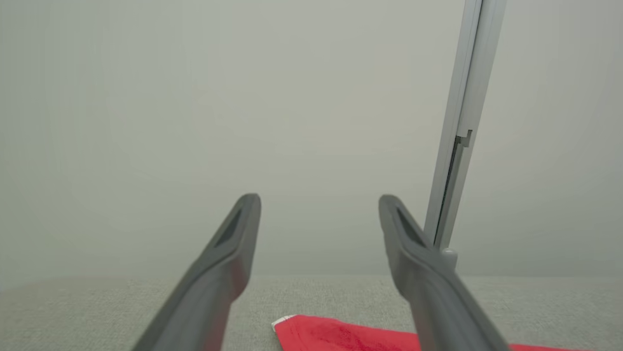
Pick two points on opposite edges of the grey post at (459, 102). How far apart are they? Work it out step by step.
True size ~ 7.0 cm
Opposite edges: (446, 100), (482, 107)
Apparent size = sqrt((482 - 446)**2 + (107 - 100)**2) = 37 px
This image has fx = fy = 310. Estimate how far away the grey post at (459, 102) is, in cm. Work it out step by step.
Depth = focal length * true size / apparent size = 310 * 7.0 / 37 = 58.6 cm
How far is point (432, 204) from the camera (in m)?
0.653
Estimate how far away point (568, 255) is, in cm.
70.6
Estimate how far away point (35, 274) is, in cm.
67.5
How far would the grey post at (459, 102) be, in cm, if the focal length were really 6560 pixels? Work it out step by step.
Depth = focal length * true size / apparent size = 6560 * 7.0 / 37 = 1241.1 cm
